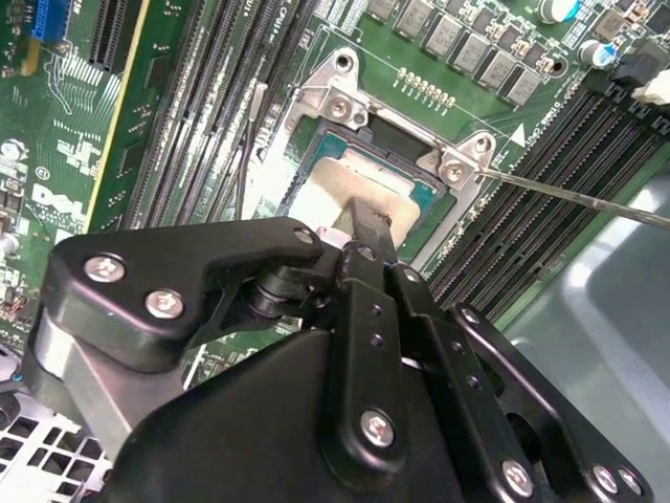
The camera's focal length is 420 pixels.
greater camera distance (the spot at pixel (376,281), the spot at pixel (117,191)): the spot at pixel (117,191)
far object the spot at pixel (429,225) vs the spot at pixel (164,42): the spot at pixel (429,225)
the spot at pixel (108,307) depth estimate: 6.5 centimetres
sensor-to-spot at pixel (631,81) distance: 12.1 centimetres
